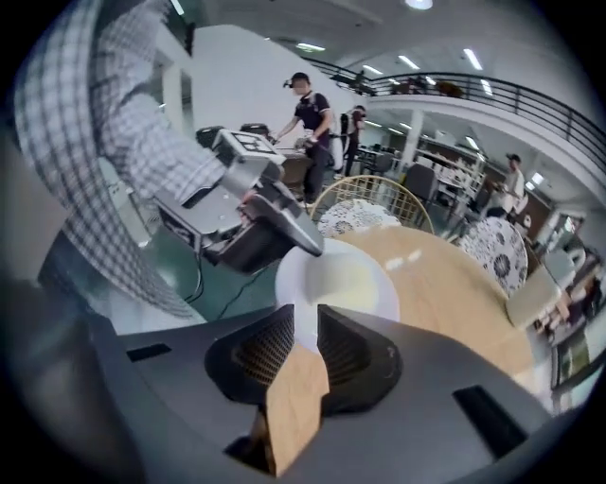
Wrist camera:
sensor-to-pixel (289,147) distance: 303.0cm.
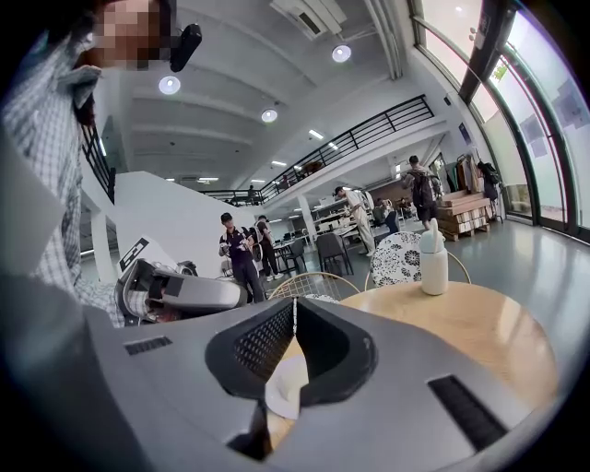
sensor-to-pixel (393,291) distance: 38.1cm.
